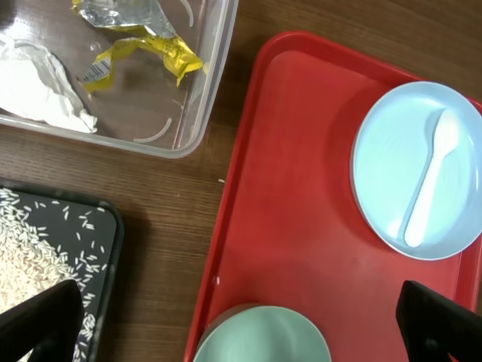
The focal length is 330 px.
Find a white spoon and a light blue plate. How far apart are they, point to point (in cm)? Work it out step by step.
White spoon: at (446, 131), depth ≈ 35.6 cm
Light blue plate: at (393, 147), depth ≈ 34.5 cm
Gap in the image plane ≈ 6.7 cm
Depth gap = 35.6 - 34.5 = 1.1 cm
Total distance = sqrt(gap in the image plane^2 + depth gap^2) = sqrt(6.7^2 + 1.1^2) = 6.8 cm
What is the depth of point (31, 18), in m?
0.27
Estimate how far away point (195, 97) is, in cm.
25.1
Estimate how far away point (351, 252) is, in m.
0.33
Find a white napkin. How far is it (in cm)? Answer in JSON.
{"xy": [11, 69], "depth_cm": 23.7}
